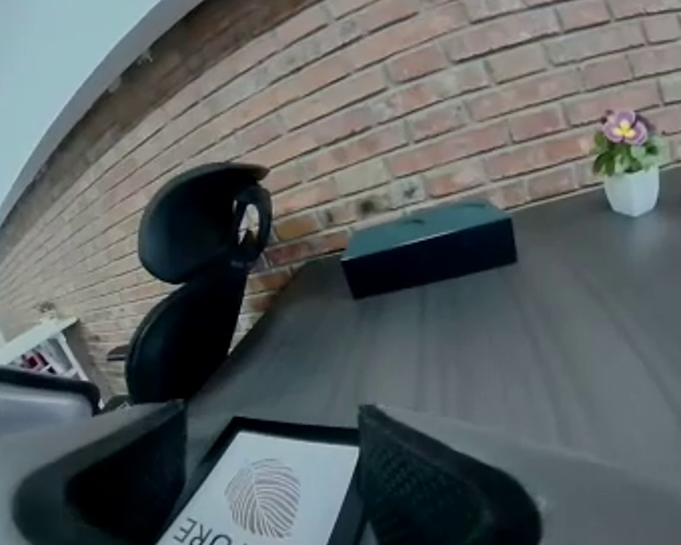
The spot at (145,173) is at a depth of 74 cm.
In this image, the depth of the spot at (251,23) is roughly 53 cm.
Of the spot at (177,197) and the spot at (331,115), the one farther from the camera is the spot at (331,115).
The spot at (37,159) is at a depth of 71 cm.
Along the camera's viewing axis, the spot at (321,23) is 51 cm out.
